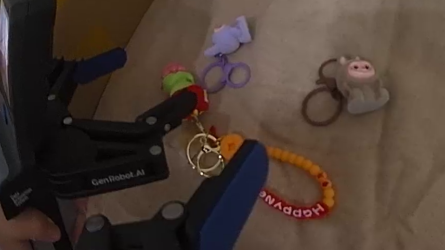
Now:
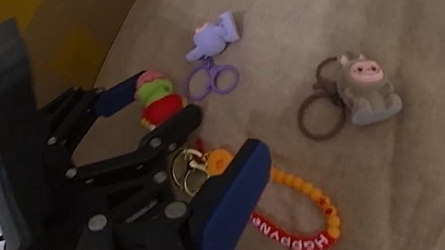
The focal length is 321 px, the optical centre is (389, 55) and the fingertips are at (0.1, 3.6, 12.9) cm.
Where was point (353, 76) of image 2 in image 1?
[350, 73]
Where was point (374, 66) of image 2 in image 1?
[367, 65]
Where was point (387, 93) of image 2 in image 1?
[377, 87]
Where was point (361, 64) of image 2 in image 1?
[357, 63]
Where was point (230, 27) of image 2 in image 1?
[244, 29]
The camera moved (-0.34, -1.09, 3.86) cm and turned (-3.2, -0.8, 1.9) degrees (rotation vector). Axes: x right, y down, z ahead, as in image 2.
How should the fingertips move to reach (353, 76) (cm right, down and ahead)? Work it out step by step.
Match in image 1: (350, 73)
Lens distortion: small
Corrected for the turn = (350, 73) rotated by (3.2, 0.8, -1.9) degrees = (355, 56)
Parallax in y = 56 - 76 = -20 px
Pixels from centre = 56 - 55 = 1 px
Depth = (focal length * move down - pixels from centre * move ahead) / parallax = (321 * (-1.09) - 1 * 3.86) / (-20) = (-349.89 - 3.86) / (-20) = -353.75 / (-20) = 17.7 cm
Right of the camera = (x - centre x) * depth / focal length = (353 - 389) * 17.7 / 321 = -2.0 cm
Down from the camera = (y - centre y) * depth / focal length = (76 - 55) * 17.7 / 321 = 1.2 cm
From the fingertips = (right, down, depth) - fingertips = (-2.0, 1.2, 17.7) - (0.1, 3.6, 12.9) = (-2.1, -2.4, 4.8) cm
Would closing now pinch that exact spot? no
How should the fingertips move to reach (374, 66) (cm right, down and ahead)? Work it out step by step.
Match in image 1: (367, 65)
Lens distortion: small
Corrected for the turn = (367, 65) rotated by (3.2, 0.8, -1.9) degrees = (372, 48)
Parallax in y = 48 - 66 = -18 px
Pixels from centre = 48 - 55 = -7 px
Depth = (focal length * move down - pixels from centre * move ahead) / parallax = (321 * (-1.09) - (-7) * 3.86) / (-18) = (-349.89 - (-27.02)) / (-18) = -322.87 / (-18) = 17.9 cm
Right of the camera = (x - centre x) * depth / focal length = (374 - 389) * 17.9 / 321 = -0.8 cm
Down from the camera = (y - centre y) * depth / focal length = (66 - 55) * 17.9 / 321 = 0.6 cm
From the fingertips = (right, down, depth) - fingertips = (-0.8, 0.6, 17.9) - (0.1, 3.6, 12.9) = (-0.9, -3.0, 5.0) cm
Would closing now pinch that exact spot? no
